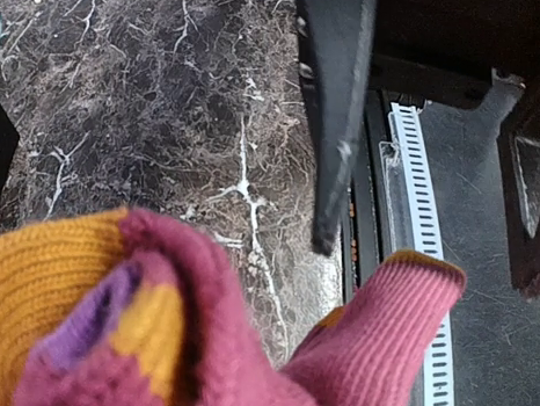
What's the depth to the spot at x=438, y=209? Report lengths in millimeters. Leave out the unit.
469

What's the camera depth reading for the spot at x=307, y=164? Report lengths in millimeters. Leave out the unit.
474

Along the viewing direction, how far away is the spot at x=226, y=111? Report lengths in millimeters. Leave out the unit.
495

Taking depth into account, what's the distance between the spot at x=307, y=164 and the spot at x=309, y=188? Report lengths in millimeters. Leave out the unit.
33

please estimate depth for the spot at x=309, y=188
Report lengths in millimeters. Leave out the unit.
460

Depth of the spot at x=345, y=128 from the viewer? Report lengths in millimeters. Leave out the unit.
84

Is the spot at x=92, y=162 further away from the camera than the spot at x=209, y=70? Yes or no?
No.

